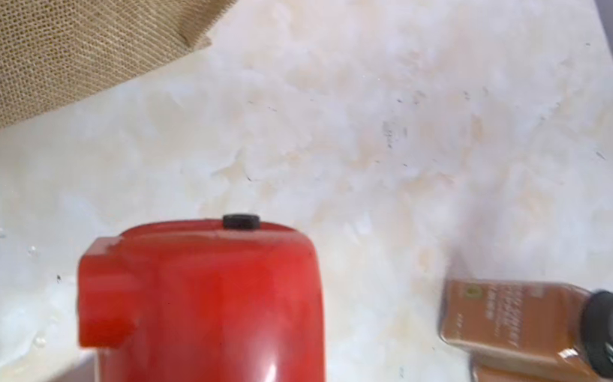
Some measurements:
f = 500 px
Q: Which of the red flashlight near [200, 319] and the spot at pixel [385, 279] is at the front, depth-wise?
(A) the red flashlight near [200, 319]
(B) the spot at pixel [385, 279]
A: A
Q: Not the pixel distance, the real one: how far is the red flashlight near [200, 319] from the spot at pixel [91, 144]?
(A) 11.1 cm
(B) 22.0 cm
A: B
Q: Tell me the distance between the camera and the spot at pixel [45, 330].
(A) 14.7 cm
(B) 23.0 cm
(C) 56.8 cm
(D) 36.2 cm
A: B
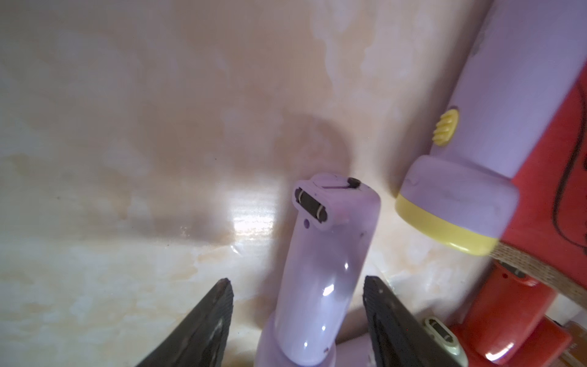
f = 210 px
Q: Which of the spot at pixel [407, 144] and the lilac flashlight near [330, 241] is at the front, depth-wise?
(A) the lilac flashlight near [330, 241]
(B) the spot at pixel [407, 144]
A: A
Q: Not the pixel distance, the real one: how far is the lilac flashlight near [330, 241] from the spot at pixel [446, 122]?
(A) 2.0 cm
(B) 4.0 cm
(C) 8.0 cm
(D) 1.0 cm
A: C
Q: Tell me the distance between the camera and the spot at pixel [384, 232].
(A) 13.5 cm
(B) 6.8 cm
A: A
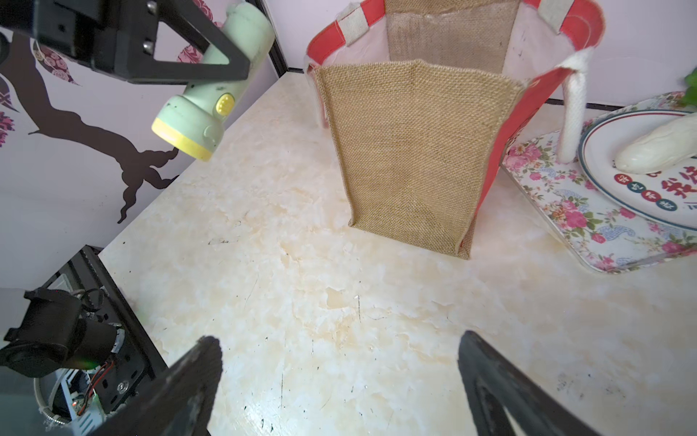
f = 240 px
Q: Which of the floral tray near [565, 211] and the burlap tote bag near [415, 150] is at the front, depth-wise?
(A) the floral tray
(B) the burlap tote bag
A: B
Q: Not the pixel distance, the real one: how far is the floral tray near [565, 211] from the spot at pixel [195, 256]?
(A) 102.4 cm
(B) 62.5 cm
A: B
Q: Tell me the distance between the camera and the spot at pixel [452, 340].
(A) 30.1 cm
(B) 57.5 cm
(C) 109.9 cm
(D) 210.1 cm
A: A
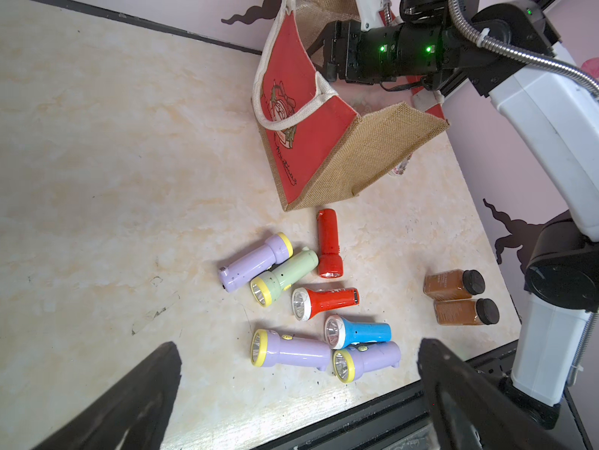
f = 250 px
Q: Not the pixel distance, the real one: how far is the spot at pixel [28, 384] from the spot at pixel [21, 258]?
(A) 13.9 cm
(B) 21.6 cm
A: A
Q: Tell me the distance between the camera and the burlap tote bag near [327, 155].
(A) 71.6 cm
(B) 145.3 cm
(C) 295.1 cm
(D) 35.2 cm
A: D
